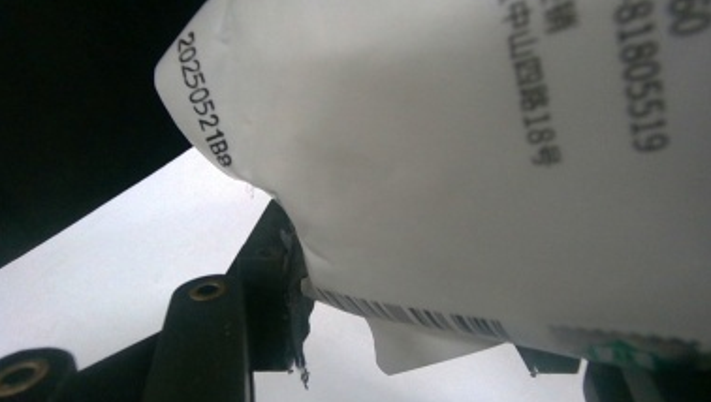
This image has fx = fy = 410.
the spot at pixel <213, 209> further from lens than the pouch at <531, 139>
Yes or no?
yes
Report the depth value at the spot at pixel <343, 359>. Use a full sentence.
The image puts the spot at pixel <343, 359> at a depth of 18.3cm.
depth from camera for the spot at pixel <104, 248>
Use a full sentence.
In camera coordinates, the spot at pixel <104, 248> has a depth of 30.4cm.
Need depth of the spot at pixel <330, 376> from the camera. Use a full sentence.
From the viewpoint of this photo, the spot at pixel <330, 376> is 17.8cm away.
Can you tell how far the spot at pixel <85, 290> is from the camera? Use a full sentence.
Measured from the camera, the spot at pixel <85, 290> is 26.9cm away.
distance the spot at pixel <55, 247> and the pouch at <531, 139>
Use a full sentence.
Between the spot at pixel <55, 247> and the pouch at <531, 139>, the distance is 37.8cm.
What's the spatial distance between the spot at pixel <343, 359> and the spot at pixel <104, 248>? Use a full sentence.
A straight line from the spot at pixel <343, 359> to the spot at pixel <104, 248> would be 22.0cm long.
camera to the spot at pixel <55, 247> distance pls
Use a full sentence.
The estimated depth of the spot at pixel <55, 247> from the camera is 32.3cm.
